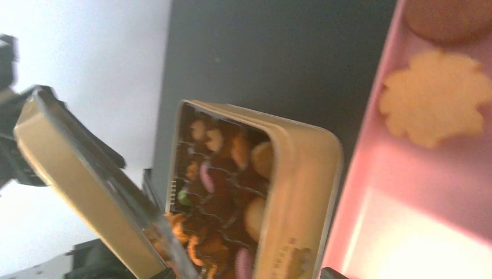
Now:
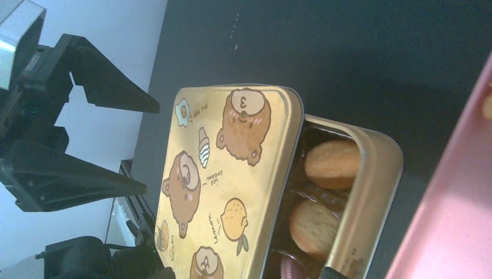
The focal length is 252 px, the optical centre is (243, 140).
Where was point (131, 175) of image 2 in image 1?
[151, 183]
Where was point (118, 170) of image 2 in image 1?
[141, 179]
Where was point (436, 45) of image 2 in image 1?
[357, 44]
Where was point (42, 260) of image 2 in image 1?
[71, 256]
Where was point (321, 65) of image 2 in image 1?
[277, 70]
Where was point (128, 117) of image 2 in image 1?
[146, 129]
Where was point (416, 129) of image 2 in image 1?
[347, 123]
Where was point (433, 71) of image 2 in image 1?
[357, 68]
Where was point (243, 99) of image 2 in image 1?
moved
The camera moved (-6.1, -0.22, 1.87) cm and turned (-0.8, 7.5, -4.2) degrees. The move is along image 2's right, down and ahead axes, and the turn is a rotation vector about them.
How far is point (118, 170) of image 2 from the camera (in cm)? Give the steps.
In image 1: (141, 179)
Lens distortion: small
Without the rotation = (141, 179) rotated by (0.8, -7.5, 4.2) degrees = (98, 169)
Shift in x = 98 − 118 = -20 px
Pixels from centre = 98 − 243 = -145 px
Depth = (focal length × move right − pixels from centre × move ahead) ÷ shift = (252 × (-6.1) − (-145) × 1.87) ÷ (-20) = (-1537.2 − (-271.15)) ÷ (-20) = -1266.05 ÷ (-20) = 63.3 cm
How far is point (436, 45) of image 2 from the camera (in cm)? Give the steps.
In image 1: (357, 44)
Lens distortion: small
Without the rotation = (357, 44) rotated by (0.8, -7.5, 4.2) degrees = (326, 52)
Shift in x = 326 − 436 = -110 px
Pixels from centre = 326 − 243 = 83 px
Depth = (focal length × move right − pixels from centre × move ahead) ÷ shift = (252 × (-6.1) − 83 × 1.87) ÷ (-110) = (-1537.2 − 155.21) ÷ (-110) = -1692.41 ÷ (-110) = 15.4 cm
